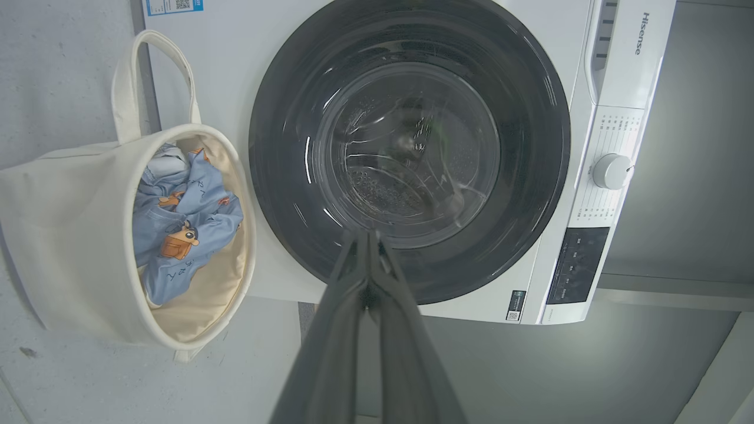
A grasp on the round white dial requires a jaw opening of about 5.8 cm.
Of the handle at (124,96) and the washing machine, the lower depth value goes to the handle.
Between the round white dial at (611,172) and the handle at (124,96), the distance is 66.3 cm.
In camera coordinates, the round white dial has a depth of 43.8 cm.
